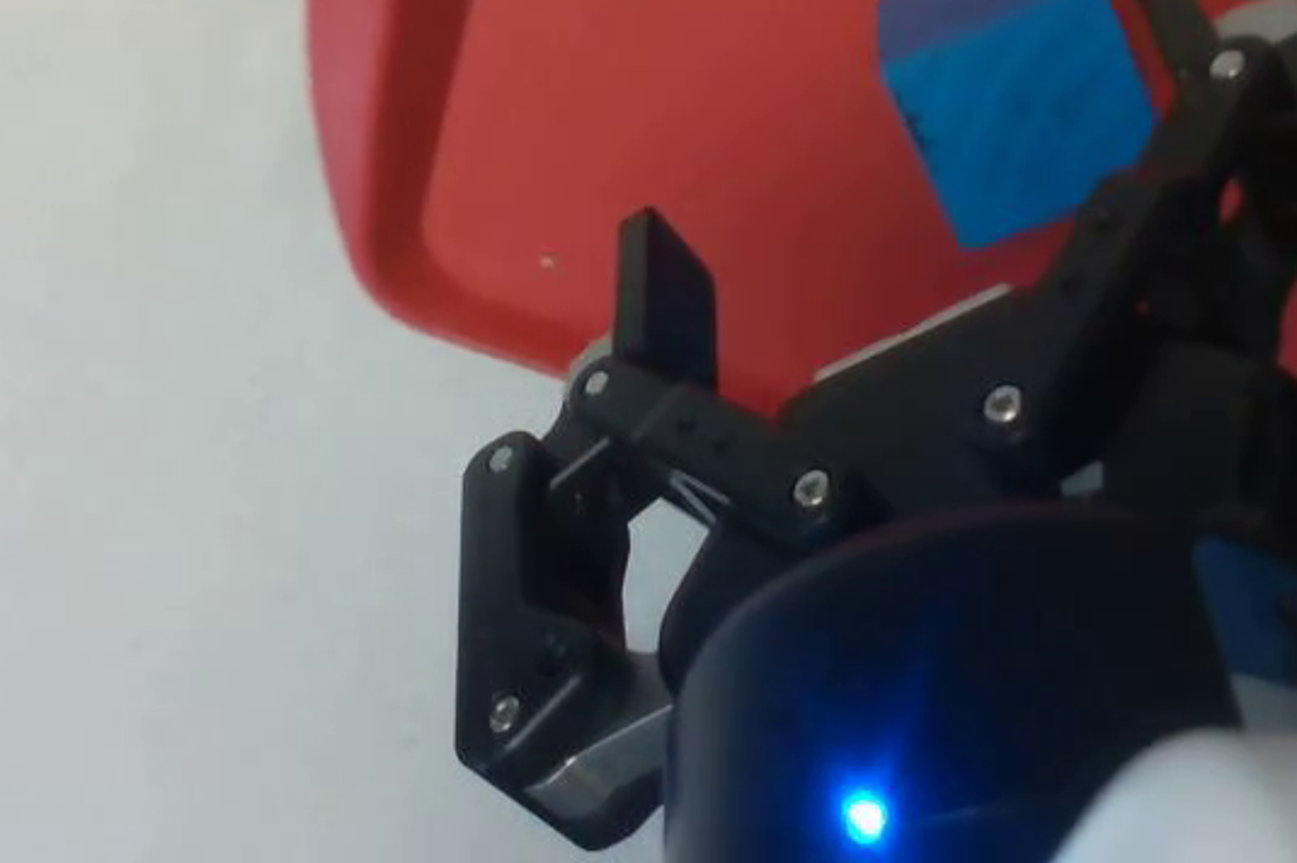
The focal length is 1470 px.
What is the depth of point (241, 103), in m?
0.39
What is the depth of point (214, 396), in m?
0.44
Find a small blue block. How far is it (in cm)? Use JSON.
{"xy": [1012, 76], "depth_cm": 29.7}
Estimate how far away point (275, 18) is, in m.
0.38
